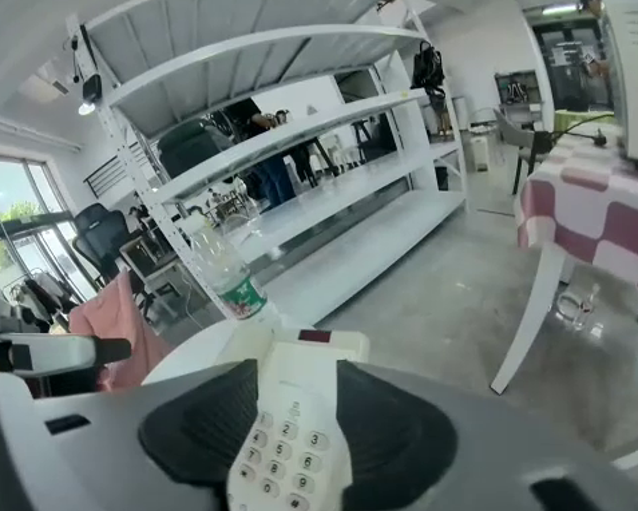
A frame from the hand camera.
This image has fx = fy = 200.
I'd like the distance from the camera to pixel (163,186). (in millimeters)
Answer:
Close to 565 millimeters.
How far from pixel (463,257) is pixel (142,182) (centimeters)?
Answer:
Estimated: 172.9 centimeters.
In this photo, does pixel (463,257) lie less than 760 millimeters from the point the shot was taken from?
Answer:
no
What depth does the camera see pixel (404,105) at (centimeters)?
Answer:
151.9 centimeters, roughly.
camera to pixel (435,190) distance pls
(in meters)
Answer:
The depth is 1.782 meters.
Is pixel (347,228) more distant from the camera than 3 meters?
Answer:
no
